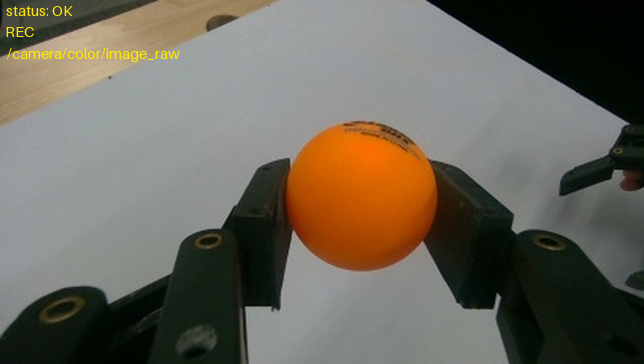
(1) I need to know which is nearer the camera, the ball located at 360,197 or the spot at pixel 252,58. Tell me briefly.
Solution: Should be the ball located at 360,197.
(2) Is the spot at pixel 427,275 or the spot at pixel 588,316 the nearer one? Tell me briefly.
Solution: The spot at pixel 588,316 is the nearer one.
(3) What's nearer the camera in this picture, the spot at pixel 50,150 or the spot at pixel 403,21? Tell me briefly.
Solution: That's the spot at pixel 50,150.
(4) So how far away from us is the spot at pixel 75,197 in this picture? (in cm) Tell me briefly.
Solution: 24.0 cm from the camera.
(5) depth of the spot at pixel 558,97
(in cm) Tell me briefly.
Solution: It's roughly 40.2 cm from the lens.
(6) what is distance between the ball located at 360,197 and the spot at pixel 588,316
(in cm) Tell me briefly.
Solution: Approximately 4.7 cm.
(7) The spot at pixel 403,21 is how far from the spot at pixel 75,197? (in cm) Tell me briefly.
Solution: My estimate is 40.7 cm.
